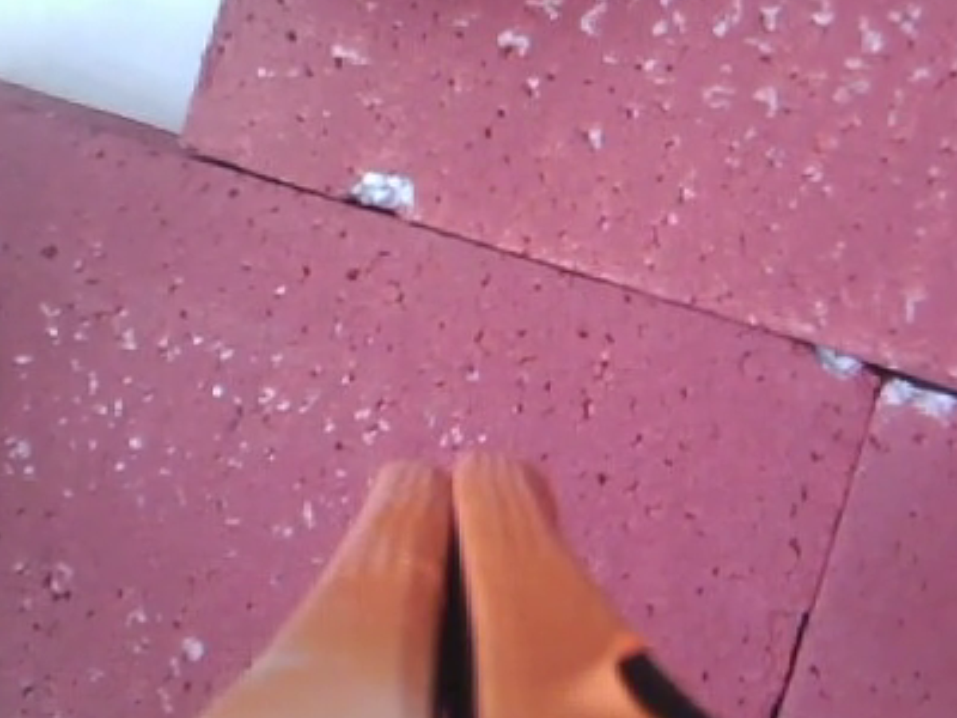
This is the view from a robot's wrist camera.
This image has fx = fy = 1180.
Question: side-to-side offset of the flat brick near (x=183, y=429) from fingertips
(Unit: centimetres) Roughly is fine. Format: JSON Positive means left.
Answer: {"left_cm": 5}

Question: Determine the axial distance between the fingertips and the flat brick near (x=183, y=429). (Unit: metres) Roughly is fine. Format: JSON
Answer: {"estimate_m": 0.09}

